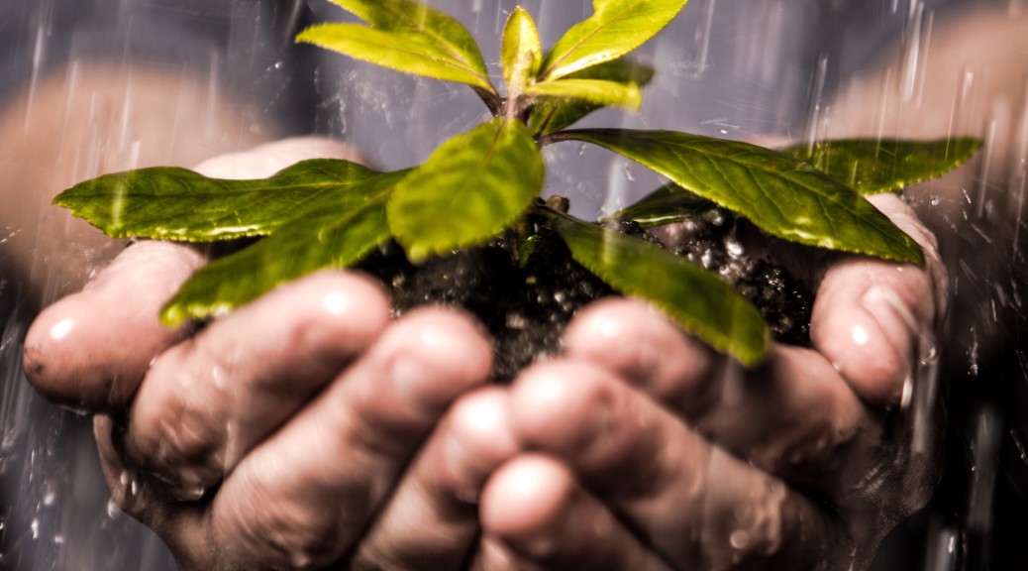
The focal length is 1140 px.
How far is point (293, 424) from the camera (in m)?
0.178
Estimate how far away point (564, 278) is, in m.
0.186
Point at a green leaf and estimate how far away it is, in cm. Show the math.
Pixel: (765, 190)
Opposite edges: (565, 132), (922, 255)
Apparent span = sqrt((922 - 565)^2 + (255 - 132)^2) = 378 px
Physical span ≈ 6.2 cm
Depth = focal length * physical span / apparent span = 1140 * 6.2 / 378 = 18.7 cm
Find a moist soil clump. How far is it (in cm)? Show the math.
Pixel: (570, 286)
Opposite edges: (358, 268), (802, 283)
Apparent span = sqrt((802 - 358)^2 + (283 - 268)^2) = 444 px
Physical span ≈ 7.3 cm
Depth = focal length * physical span / apparent span = 1140 * 7.3 / 444 = 18.7 cm
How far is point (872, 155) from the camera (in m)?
0.215
